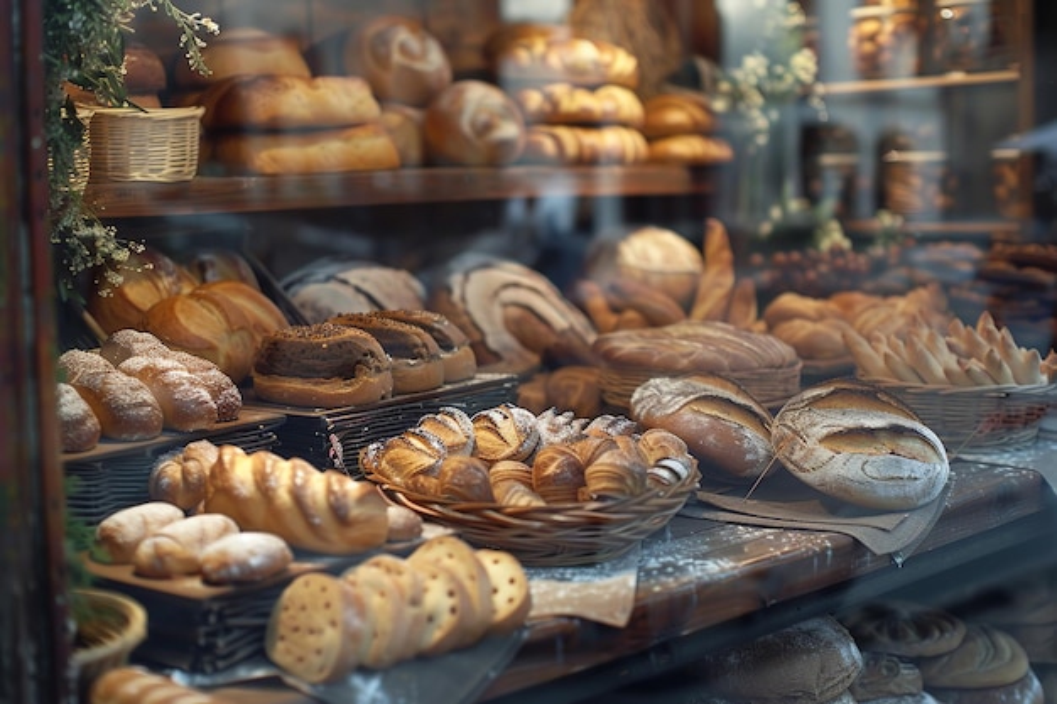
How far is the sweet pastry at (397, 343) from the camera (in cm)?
270.5
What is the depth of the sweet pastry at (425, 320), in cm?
281.4
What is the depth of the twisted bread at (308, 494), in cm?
194.7
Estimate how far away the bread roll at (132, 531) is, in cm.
197.3
